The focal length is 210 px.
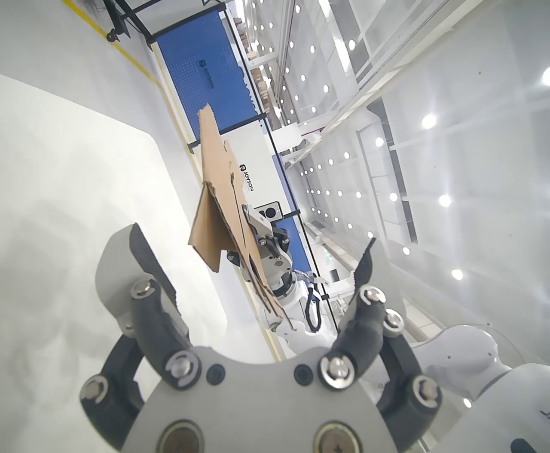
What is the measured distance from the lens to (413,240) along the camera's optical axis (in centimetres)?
468.7

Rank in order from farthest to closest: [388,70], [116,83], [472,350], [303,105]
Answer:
[303,105], [388,70], [116,83], [472,350]

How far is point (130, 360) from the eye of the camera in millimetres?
73

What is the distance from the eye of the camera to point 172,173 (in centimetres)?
214.7

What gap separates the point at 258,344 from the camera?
2.921 metres

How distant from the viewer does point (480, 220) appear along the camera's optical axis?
3.195 meters

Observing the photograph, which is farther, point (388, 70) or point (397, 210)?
point (397, 210)

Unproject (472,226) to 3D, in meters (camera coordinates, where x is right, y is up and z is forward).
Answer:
(3.619, 0.071, 3.332)

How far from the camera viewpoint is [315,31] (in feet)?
15.134

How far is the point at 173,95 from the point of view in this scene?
2814 millimetres

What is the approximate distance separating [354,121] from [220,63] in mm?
3923

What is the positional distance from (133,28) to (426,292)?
712.2 centimetres

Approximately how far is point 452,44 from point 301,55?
12.730ft

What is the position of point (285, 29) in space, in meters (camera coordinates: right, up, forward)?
(0.585, 5.265, 5.084)

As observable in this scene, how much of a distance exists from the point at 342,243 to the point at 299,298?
748.0 cm

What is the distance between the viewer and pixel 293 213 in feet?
9.670

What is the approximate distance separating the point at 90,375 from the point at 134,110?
85.66 inches

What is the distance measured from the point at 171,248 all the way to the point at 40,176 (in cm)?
26.8

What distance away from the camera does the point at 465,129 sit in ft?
9.825

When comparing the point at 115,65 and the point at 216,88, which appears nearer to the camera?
the point at 115,65

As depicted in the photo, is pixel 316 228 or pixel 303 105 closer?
pixel 303 105

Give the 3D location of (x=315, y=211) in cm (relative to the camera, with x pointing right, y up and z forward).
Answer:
(198.1, 70.0, 771.7)

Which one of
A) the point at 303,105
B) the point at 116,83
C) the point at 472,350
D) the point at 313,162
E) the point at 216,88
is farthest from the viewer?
the point at 313,162
